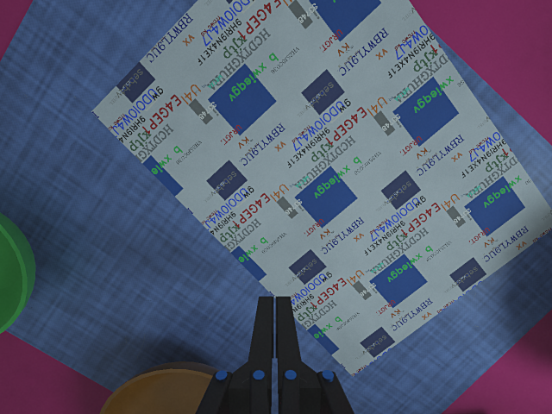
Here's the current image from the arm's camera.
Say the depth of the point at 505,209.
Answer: approx. 21.0 cm
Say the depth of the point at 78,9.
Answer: approx. 17.7 cm
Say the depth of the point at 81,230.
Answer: approx. 20.7 cm
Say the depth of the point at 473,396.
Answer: approx. 24.7 cm
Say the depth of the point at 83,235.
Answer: approx. 20.8 cm
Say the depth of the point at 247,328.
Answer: approx. 22.7 cm
